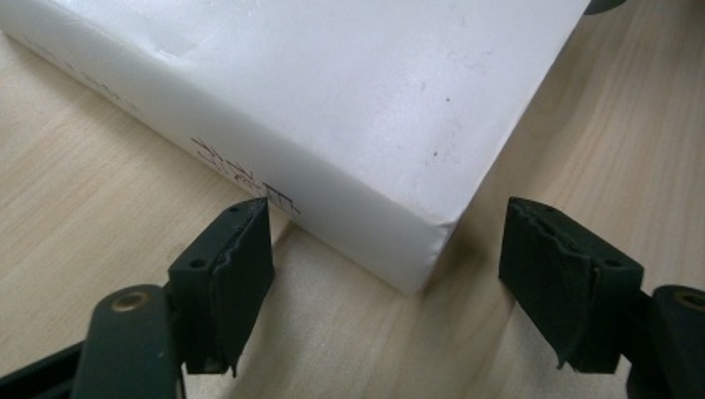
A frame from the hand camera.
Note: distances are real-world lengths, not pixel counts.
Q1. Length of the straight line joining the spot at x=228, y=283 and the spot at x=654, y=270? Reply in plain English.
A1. Just about 121 mm.

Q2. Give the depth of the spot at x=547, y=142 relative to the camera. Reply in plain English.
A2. It's about 132 mm away.

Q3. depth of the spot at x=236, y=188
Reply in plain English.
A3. Somewhere near 110 mm.

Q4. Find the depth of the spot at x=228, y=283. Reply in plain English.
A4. It's about 69 mm away.

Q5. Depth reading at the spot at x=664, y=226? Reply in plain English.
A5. Depth: 115 mm.

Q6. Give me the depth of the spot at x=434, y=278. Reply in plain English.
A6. 106 mm, roughly.

